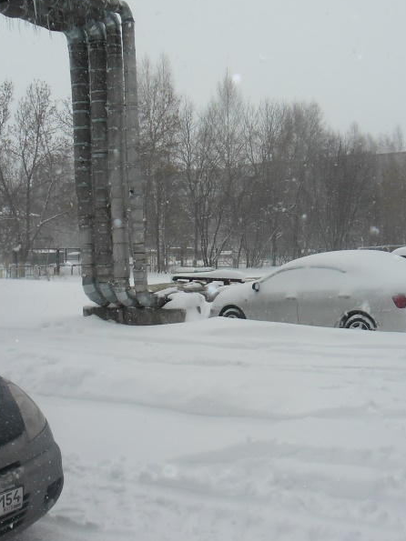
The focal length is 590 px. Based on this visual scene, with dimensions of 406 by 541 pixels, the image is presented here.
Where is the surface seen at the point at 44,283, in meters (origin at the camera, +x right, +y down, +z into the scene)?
(-5.25, 0.44, 20.17)

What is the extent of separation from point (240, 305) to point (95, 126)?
12.1 feet

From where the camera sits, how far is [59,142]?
36365 millimetres

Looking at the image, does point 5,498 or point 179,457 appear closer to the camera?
point 5,498

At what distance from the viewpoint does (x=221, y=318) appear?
8787 millimetres

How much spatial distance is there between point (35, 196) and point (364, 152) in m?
22.9

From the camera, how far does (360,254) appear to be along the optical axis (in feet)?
30.2

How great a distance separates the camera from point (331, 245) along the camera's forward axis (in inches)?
1627

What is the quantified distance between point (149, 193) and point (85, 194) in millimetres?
25996

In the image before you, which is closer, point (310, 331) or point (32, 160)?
point (310, 331)

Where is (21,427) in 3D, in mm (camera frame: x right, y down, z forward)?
(-944, 824, 3141)

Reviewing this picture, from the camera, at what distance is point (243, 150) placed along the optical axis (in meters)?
38.2

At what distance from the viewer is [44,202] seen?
37.9 m

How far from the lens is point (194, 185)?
37.2m

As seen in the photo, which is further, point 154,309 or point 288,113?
point 288,113

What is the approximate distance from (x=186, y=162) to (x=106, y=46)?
27.5 metres

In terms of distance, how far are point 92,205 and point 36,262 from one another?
33000mm

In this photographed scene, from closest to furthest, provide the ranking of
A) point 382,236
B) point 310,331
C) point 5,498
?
point 5,498
point 310,331
point 382,236

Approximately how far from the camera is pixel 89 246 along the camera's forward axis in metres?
9.82

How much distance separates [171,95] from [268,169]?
7.74m

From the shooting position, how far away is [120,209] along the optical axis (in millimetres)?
9574

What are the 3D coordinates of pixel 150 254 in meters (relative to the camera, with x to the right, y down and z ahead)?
(-3.43, -1.07, 39.74)

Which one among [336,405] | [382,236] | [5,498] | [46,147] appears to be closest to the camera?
[5,498]
